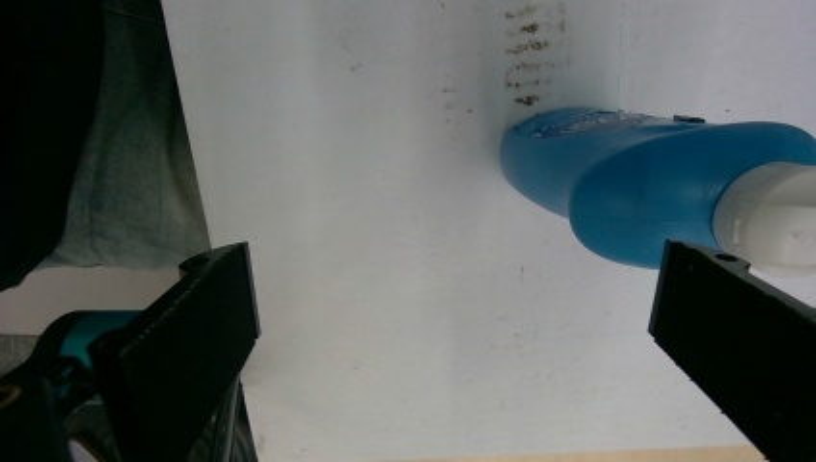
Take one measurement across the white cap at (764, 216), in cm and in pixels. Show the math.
True span: about 3.0 cm
Opposite edges: (764, 166), (764, 270)
Span in pixels = 270 - 166 = 104 px
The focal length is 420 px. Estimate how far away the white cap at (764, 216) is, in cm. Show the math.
Depth = focal length * true span / span in pixels = 420 * 3.0 / 104 = 12.1 cm
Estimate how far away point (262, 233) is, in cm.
31.8
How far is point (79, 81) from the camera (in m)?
0.323
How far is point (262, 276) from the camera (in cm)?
32.8
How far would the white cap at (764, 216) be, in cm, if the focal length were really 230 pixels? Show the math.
Depth = focal length * true span / span in pixels = 230 * 3.0 / 104 = 6.6 cm
